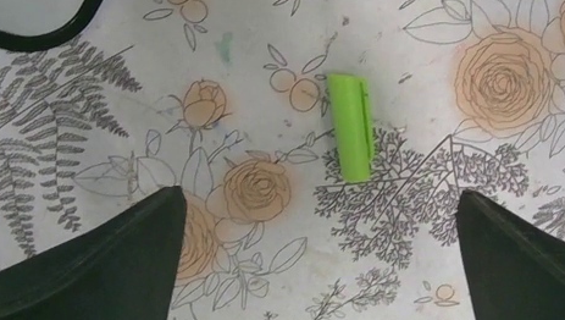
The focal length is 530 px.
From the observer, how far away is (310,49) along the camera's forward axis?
19.7 cm

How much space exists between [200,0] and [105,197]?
3.41 inches

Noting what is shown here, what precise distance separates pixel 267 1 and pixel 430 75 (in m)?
0.07

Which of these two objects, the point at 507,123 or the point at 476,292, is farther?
the point at 507,123

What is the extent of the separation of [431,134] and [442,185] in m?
0.02

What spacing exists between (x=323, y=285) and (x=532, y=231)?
0.13m

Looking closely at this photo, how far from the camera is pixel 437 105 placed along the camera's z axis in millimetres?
199

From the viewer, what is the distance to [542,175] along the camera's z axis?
204mm

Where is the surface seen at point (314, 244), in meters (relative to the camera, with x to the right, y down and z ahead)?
(0.014, 0.035, 0.217)

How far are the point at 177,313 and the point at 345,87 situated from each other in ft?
0.39

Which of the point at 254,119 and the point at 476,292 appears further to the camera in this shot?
the point at 254,119

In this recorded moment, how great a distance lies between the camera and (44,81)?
207 millimetres

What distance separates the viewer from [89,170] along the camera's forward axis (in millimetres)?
214

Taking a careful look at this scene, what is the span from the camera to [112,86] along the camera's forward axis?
0.20 meters

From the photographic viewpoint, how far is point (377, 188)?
0.686 feet

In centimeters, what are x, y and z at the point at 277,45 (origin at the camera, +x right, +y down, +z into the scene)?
(-0.1, -4.3, 19.8)

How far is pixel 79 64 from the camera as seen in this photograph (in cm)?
20.4

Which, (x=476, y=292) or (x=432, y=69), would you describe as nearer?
(x=476, y=292)

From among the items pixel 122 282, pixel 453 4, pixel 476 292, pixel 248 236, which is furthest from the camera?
pixel 248 236

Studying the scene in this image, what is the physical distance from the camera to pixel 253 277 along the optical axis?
8.74 inches

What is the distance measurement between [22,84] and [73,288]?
14.6 cm

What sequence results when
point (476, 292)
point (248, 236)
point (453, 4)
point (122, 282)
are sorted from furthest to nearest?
point (248, 236)
point (453, 4)
point (476, 292)
point (122, 282)

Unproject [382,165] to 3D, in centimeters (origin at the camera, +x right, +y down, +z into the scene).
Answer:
(4.0, 0.2, 20.7)
